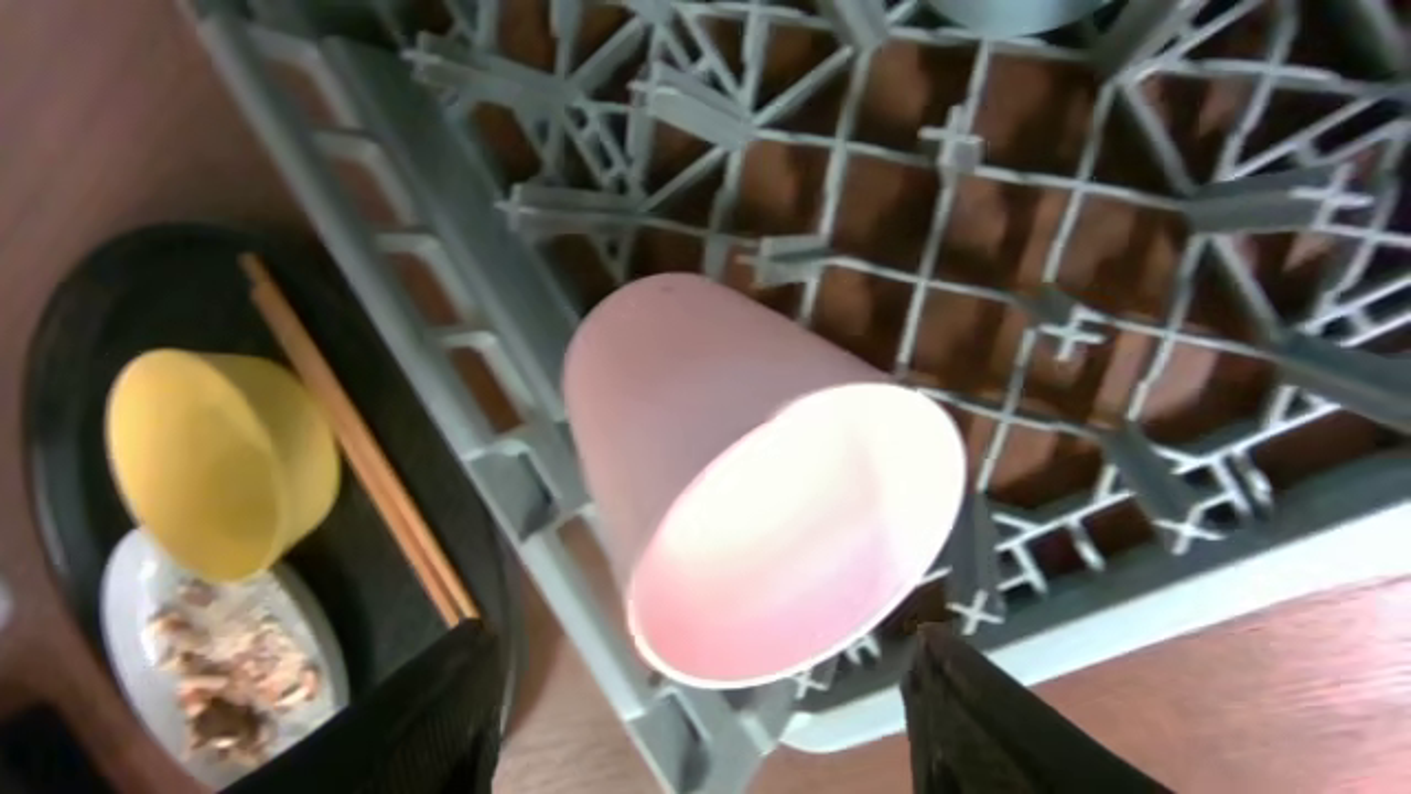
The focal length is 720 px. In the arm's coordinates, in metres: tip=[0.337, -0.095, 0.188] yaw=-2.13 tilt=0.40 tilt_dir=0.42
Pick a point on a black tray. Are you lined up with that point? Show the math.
Black tray: at (155, 294)
Going straight down, the gripper lands at: (869, 389)
Gap right in the picture ≈ -0.391 m
Gap up in the picture ≈ 0.025 m
Picture right, in the arm's axes = (cos(yaw), sin(yaw)) = (cos(-2.13), sin(-2.13)) = (-0.531, -0.848)
Picture up, in the arm's axes = (-sin(yaw), cos(yaw)) = (0.848, -0.531)
Move = gap right · picture right + gap up · picture up = -0.391 · (-0.531, -0.848) + 0.025 · (0.848, -0.531) = (0.229, 0.318) m
Goal = tip + move = (0.337, -0.095) + (0.229, 0.318) = (0.566, 0.223) m
Length of the move = √(0.229² + 0.318²) = 0.392 m
Lined up (within 0.02 m)? 0.392 ≥ 0.02, so no
